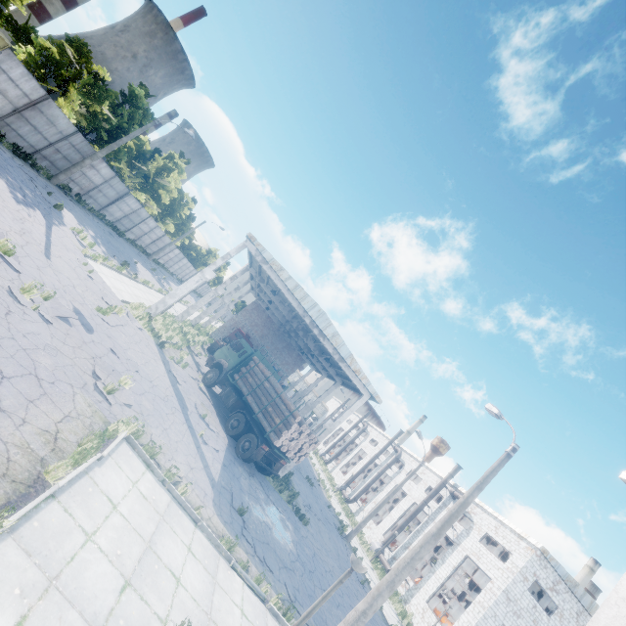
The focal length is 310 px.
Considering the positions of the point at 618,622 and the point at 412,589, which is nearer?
the point at 618,622

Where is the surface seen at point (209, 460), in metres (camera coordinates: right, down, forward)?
(-4.03, 5.75, 12.23)

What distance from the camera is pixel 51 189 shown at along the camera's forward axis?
68.0 feet

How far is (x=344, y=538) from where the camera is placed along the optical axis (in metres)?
24.9

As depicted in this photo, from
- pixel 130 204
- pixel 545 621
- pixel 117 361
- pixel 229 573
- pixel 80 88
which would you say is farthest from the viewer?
pixel 130 204

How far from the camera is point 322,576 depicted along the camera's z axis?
14.2 m

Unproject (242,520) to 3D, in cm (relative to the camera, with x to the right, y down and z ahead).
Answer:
(-249, 729, 1098)

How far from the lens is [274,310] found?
110ft

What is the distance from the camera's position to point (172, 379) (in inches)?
599

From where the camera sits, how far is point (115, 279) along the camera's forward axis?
19.1 m

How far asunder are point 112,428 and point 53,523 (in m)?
3.03

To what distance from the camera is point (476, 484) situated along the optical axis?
10547mm

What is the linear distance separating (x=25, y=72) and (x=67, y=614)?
2390 cm

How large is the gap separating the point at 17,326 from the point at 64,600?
20.3ft

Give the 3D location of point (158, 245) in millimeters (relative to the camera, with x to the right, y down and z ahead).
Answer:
(-21256, -9380, 43188)

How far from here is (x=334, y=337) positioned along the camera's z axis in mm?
20828

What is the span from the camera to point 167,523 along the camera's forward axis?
7.38 meters

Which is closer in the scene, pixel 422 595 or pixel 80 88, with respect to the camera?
pixel 80 88

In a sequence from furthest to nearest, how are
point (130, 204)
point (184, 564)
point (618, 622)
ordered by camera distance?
point (130, 204) → point (184, 564) → point (618, 622)

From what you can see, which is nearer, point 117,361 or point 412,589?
point 117,361

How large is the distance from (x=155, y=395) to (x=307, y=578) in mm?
9490

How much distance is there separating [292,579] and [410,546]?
2636 cm

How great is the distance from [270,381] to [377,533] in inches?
1150
